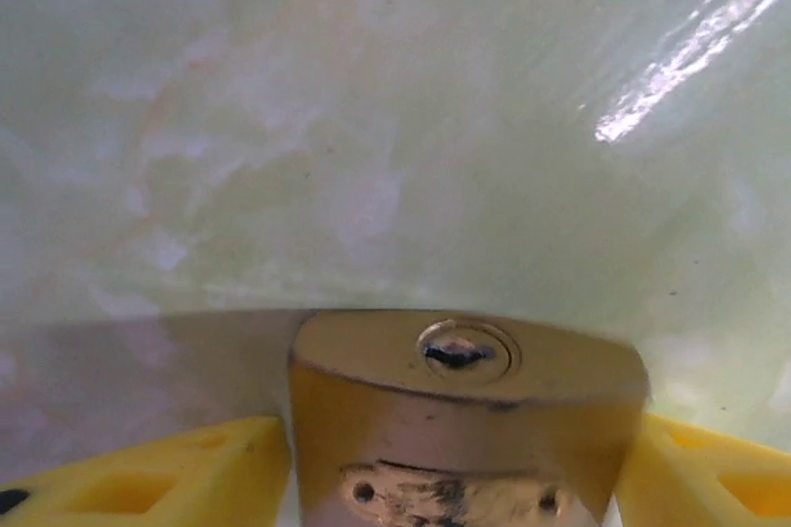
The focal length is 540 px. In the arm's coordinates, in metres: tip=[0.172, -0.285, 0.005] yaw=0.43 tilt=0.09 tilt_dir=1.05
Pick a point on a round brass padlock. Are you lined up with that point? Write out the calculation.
Round brass padlock: pixel (467, 443)
Where the gripper would land: (447, 404)
Offset right in the picture ~ 0.001 m
Offset up in the picture ~ 0.013 m, ignoring height (the point only appears below the landing spot because of the viewpoint)
Picture right, in the arm's axes = (cos(yaw), sin(yaw)) = (cos(0.43), sin(0.43)) = (0.909, 0.417)
Picture up, in the arm's axes = (-sin(yaw), cos(yaw)) = (-0.417, 0.909)
Move = offset right * picture right + offset up * picture up = 0.001 * (0.909, 0.417) + 0.013 * (-0.417, 0.909) = (-0.005, 0.012) m
New position = tip + move = (0.172, -0.285) + (-0.005, 0.012) = (0.167, -0.273) m
Distance to move = sqrt((-0.005)**2 + 0.012**2) = 0.013 m
Lined up (within 0.02 m)? 0.013 < 0.02, so yes
